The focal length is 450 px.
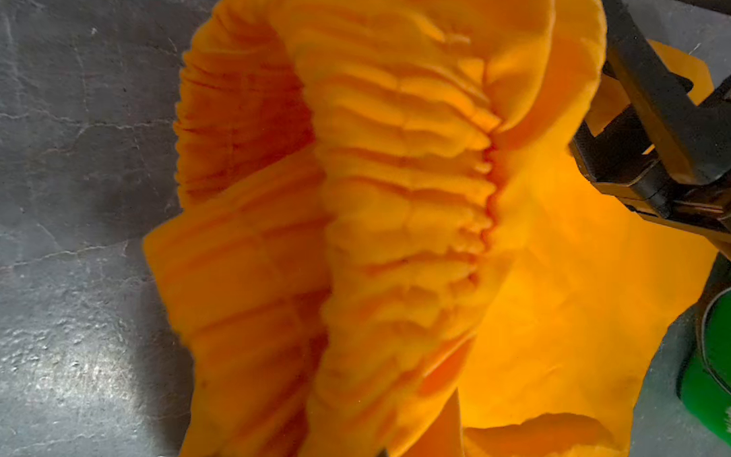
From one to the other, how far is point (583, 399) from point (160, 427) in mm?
291

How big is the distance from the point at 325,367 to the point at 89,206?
12.5cm

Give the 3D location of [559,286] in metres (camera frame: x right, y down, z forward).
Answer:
(0.125, 0.032, 0.323)

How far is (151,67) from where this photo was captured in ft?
0.50

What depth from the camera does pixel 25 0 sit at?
0.406ft

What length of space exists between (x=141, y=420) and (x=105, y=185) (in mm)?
96

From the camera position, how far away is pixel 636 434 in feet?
1.68

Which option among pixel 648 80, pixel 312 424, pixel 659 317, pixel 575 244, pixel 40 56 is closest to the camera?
pixel 312 424

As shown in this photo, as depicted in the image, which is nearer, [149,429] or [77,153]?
[77,153]

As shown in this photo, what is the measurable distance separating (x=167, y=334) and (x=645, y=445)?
52.5cm

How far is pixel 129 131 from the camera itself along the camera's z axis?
15.4 cm

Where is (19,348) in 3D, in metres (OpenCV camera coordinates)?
(-0.123, 0.039, 0.157)

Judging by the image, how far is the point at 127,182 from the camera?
0.524 feet

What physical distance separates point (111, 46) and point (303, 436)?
0.441ft

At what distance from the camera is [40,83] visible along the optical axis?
13.4 centimetres

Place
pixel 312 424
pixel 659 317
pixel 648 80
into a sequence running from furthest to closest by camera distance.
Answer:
pixel 659 317, pixel 648 80, pixel 312 424

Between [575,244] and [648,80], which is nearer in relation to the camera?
[648,80]

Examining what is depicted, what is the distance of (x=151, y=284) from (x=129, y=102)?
0.223ft

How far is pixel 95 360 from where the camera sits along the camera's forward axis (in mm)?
175

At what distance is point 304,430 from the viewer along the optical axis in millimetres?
77

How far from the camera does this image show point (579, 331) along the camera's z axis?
34.4 centimetres

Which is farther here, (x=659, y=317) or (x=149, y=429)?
(x=659, y=317)

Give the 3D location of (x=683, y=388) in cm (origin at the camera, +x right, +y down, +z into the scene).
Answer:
(32.5, 14.8, 54.1)
